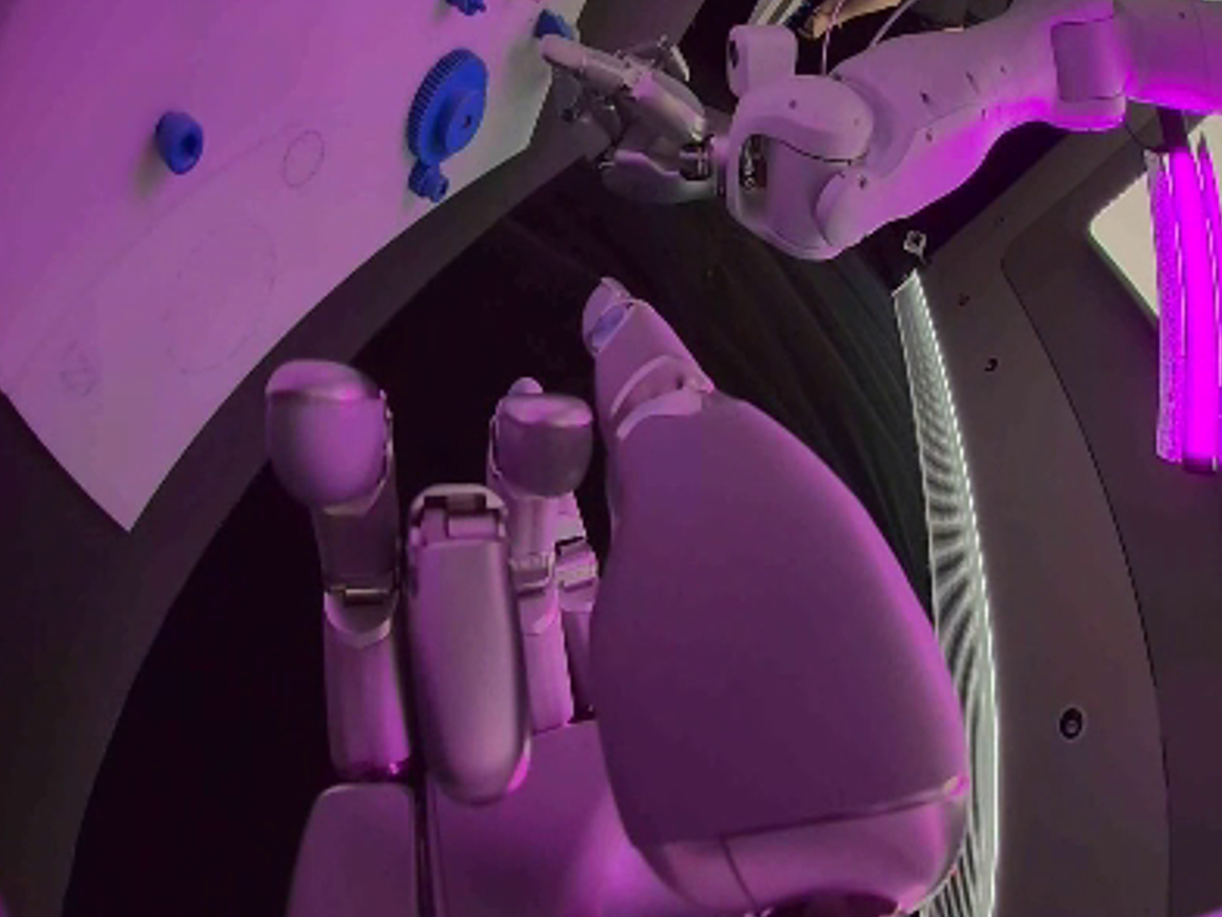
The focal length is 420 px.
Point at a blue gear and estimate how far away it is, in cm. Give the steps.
Position in the image: (447, 113)
Edge pixels: (430, 163), (467, 50)
Size in pixels = √((467 − 430)² + (163 − 50)²) = 119 px
Real size ≈ 5.6 cm
Depth = focal length × real size / size in pixels = 420 × 5.6 / 119 = 19.8 cm
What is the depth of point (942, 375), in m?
1.894
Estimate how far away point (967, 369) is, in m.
1.768
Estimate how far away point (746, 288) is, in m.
1.261
